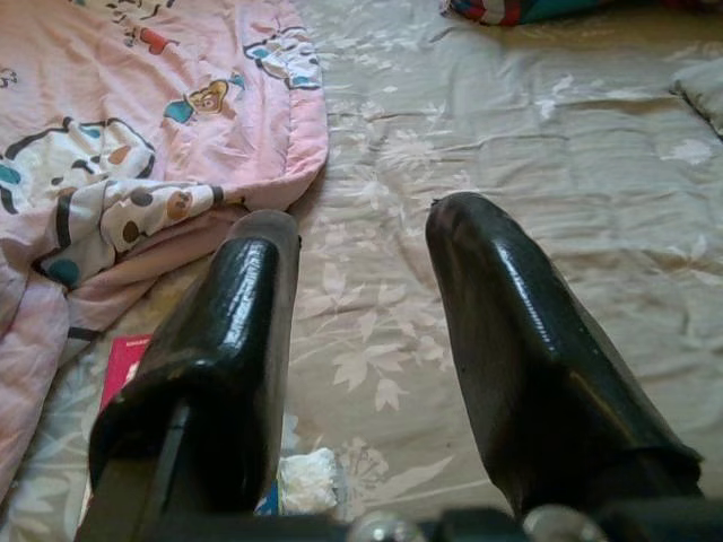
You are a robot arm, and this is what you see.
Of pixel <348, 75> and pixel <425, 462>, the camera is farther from pixel <348, 75>.
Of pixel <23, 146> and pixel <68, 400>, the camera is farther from pixel <23, 146>.
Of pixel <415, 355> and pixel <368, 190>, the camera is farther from pixel <368, 190>.
